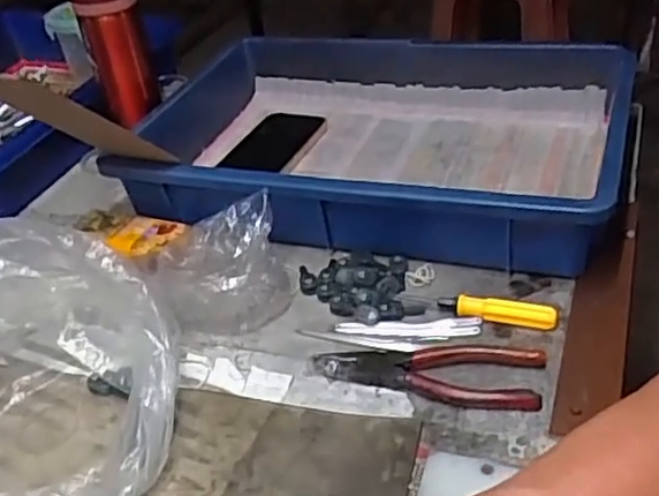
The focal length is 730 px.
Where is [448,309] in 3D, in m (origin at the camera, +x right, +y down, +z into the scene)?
(0.086, 0.044, 0.525)

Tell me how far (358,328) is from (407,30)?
1.978 m

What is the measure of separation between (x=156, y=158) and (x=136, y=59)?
6.83 inches

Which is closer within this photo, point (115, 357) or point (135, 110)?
point (115, 357)

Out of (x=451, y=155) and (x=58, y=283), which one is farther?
(x=451, y=155)

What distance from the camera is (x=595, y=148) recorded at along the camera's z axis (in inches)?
25.71

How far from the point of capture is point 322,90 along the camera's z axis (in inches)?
31.58

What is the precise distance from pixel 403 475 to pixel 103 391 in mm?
218

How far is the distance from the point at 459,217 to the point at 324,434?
0.184 meters

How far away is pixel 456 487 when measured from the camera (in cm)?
41.0

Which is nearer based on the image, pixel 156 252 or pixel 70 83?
pixel 156 252

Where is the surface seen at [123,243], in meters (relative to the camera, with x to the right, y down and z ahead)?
(-0.171, -0.003, 0.612)

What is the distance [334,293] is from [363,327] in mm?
41

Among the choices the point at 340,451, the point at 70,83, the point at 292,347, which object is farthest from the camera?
the point at 70,83

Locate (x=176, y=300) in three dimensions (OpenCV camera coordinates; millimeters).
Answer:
(-114, 39, 549)

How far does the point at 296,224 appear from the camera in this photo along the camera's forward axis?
1.948ft

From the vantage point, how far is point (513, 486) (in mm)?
310

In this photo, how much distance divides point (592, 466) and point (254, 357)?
269 millimetres

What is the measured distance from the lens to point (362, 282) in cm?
55.3

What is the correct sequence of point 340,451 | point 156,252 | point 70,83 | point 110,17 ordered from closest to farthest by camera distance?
point 340,451 → point 156,252 → point 110,17 → point 70,83

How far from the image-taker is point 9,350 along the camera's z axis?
0.560 m

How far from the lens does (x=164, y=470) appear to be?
0.454 meters

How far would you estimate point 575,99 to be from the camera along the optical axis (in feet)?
2.280
